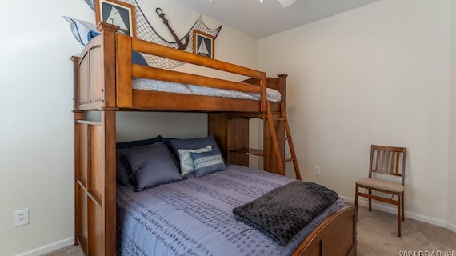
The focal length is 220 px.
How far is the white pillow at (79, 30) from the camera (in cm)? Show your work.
Edges: (63, 16), (85, 45)
Real span ≈ 31.9 cm
Span in the image = √((85 - 63)² + (45 - 16)²) = 36 px
Distance from the camera = focal length × real span / span in the image = 220 × 31.9 / 36 = 194.9 cm
